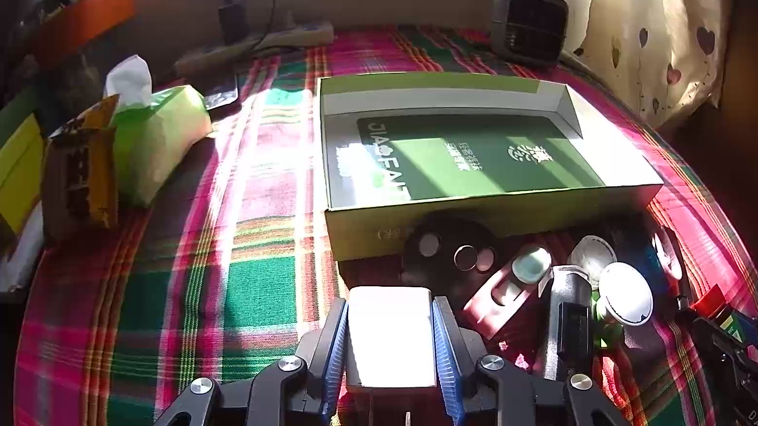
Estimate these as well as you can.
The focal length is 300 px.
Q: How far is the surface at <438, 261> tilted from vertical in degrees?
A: 55
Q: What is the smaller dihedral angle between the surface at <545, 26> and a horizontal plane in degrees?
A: 84
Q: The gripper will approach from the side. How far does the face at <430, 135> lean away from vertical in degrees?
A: 90
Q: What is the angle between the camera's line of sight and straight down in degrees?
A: 42
